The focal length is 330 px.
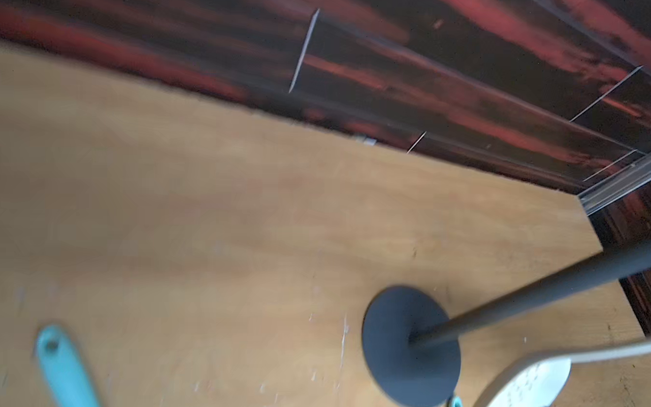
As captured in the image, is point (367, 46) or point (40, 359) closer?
point (40, 359)

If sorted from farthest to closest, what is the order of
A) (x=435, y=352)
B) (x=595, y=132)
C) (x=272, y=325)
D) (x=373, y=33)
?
(x=595, y=132)
(x=373, y=33)
(x=435, y=352)
(x=272, y=325)

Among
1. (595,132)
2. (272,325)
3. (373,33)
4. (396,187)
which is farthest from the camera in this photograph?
(595,132)

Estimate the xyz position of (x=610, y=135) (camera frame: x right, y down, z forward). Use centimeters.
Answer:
(52.3, -11.8, 54.8)

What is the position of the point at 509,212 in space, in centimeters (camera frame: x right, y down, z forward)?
(34.9, 1.7, 57.8)

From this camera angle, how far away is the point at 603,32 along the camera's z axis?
15.46 inches

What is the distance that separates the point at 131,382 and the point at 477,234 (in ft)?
1.588

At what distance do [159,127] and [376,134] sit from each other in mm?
299

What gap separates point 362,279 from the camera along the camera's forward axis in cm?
39.6

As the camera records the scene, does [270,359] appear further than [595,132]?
No

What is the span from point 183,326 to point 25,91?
0.274 metres

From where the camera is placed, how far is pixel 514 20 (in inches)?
15.11

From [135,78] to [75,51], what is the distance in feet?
0.186

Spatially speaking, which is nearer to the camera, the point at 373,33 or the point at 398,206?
the point at 373,33

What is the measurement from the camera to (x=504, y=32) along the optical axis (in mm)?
395

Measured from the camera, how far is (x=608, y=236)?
663 millimetres

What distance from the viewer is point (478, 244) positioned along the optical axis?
50.3 cm

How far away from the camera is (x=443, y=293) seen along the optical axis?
1.400ft

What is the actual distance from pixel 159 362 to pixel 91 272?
0.314 feet

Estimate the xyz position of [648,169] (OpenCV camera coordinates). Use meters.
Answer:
(0.665, -0.068, 0.599)

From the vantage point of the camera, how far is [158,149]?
396mm

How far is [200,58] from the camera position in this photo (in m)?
0.426

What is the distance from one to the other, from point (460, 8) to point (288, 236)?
1.024 ft
